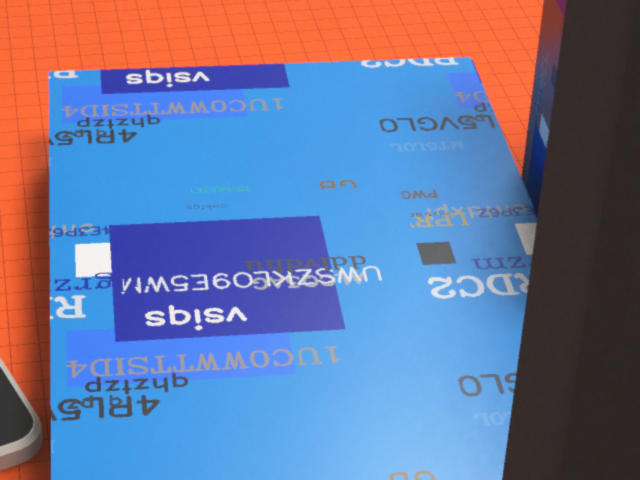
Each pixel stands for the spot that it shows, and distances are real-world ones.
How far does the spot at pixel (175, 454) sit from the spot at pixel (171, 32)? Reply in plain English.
It comes to 27.8 cm.
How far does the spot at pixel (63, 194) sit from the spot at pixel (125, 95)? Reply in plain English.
It comes to 6.1 cm.
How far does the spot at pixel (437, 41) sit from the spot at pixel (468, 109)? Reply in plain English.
It comes to 10.9 cm.
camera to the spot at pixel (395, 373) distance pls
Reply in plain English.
Depth: 45.0 cm.
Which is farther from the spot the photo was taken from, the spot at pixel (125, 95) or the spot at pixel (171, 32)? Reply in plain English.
My answer is the spot at pixel (171, 32).
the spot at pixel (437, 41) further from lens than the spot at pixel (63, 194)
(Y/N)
Y
